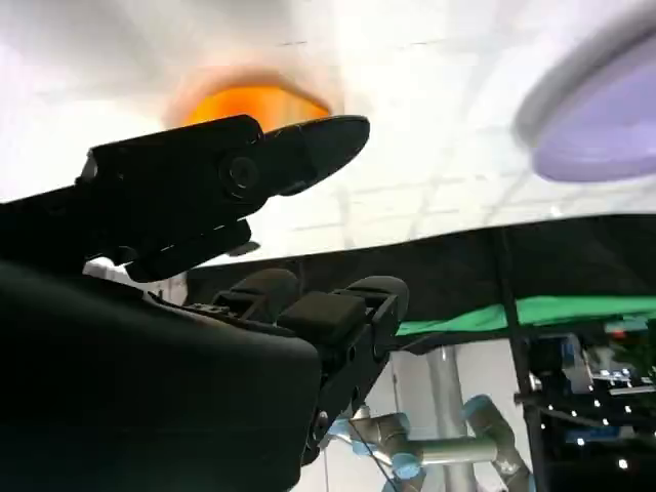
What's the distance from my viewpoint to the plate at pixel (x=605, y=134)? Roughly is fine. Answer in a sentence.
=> Seen from the camera, the plate at pixel (x=605, y=134) lies at a depth of 30 centimetres.
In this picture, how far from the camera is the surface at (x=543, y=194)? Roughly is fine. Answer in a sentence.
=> From the viewpoint of this photo, the surface at (x=543, y=194) is 44 centimetres away.
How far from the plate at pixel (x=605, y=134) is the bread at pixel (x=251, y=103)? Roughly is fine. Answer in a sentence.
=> A straight line from the bread at pixel (x=251, y=103) to the plate at pixel (x=605, y=134) would be 26 centimetres long.
